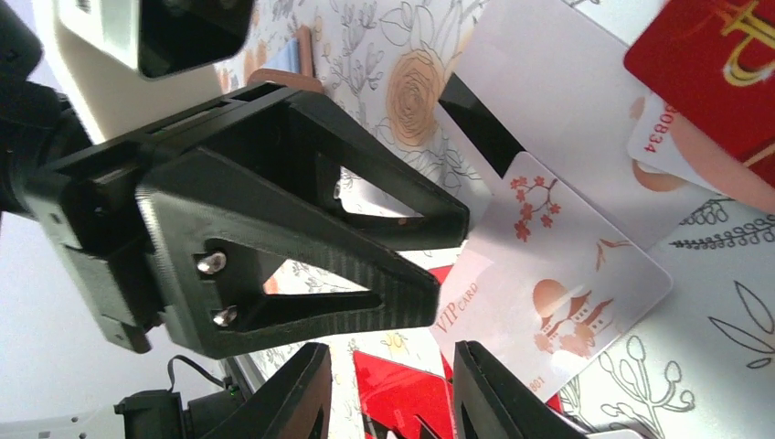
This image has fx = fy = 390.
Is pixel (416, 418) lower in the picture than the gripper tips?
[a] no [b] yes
b

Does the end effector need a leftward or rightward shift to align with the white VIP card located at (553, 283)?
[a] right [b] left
a

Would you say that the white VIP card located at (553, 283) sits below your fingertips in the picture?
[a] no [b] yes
a

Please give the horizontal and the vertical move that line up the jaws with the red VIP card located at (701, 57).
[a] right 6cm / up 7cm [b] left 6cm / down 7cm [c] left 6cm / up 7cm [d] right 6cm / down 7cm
a

